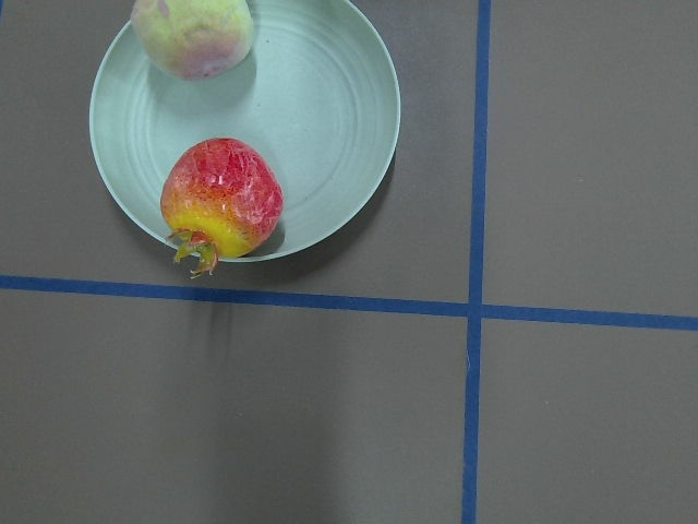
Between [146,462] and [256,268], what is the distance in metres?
0.16

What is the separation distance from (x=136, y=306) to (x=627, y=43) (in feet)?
1.43

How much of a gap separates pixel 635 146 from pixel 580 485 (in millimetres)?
257

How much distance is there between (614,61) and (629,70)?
1.4 cm

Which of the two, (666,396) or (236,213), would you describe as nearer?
(236,213)

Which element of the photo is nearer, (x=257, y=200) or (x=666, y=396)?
(x=257, y=200)

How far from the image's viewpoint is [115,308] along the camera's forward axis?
38.1cm

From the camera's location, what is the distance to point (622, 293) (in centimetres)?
37.5

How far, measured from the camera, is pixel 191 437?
14.48 inches

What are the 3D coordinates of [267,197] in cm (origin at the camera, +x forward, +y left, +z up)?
(32.9, 5.3, 4.1)

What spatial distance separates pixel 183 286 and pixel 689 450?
1.278 ft

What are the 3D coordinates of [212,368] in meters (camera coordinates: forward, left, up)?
(0.374, 0.102, -0.080)

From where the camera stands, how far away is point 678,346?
1.213 feet

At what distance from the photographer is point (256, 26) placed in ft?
1.32

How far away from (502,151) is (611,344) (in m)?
0.17

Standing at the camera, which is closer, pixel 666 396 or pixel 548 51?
pixel 666 396

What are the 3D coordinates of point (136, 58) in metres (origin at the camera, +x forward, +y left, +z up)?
(0.383, 0.162, 0.154)

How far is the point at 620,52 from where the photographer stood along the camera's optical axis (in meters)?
0.40

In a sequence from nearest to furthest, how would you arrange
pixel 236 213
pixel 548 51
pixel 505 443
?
pixel 236 213
pixel 505 443
pixel 548 51

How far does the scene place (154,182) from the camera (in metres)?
0.38

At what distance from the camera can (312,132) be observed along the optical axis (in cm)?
39.1

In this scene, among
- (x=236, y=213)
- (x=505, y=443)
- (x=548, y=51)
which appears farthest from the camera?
(x=548, y=51)

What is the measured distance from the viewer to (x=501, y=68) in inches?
15.72
